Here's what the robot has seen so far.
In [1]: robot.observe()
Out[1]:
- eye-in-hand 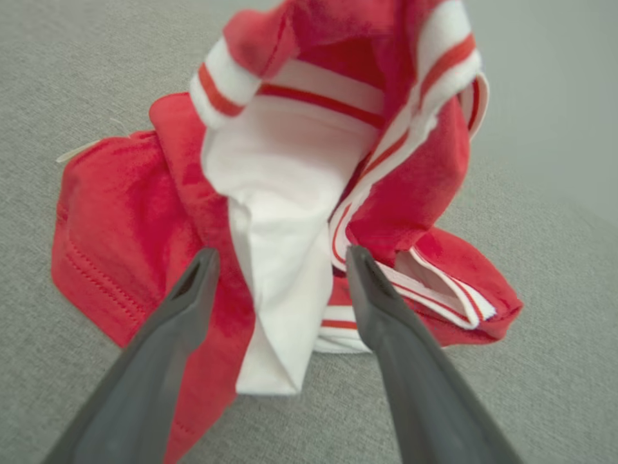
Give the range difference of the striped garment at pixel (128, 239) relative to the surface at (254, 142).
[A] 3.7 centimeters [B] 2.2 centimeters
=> A
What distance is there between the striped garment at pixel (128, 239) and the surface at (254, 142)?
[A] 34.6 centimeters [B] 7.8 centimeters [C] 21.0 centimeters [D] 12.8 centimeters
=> B
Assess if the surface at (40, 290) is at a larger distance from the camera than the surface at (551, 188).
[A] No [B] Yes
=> A
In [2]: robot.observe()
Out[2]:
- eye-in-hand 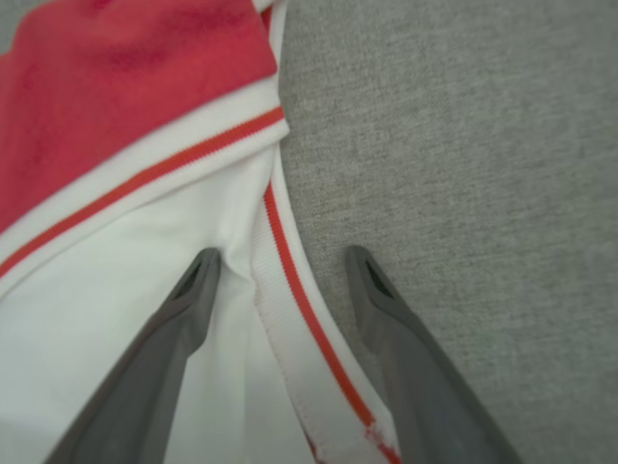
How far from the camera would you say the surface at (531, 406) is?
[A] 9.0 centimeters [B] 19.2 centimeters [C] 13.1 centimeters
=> A
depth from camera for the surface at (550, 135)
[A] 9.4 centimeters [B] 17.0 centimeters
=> A
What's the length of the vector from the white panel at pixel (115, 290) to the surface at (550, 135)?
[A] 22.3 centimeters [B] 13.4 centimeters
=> B
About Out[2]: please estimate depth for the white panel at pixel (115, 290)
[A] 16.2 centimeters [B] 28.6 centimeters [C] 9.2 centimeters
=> C
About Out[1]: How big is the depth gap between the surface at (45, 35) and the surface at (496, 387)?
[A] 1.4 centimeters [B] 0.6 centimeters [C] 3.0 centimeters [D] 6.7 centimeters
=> C
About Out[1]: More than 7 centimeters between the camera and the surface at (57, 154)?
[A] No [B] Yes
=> B
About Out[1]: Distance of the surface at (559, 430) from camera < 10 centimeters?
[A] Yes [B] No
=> B
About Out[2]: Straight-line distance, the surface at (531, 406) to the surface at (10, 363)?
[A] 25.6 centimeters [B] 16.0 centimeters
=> B
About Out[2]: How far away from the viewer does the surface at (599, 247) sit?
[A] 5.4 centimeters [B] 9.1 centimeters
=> B
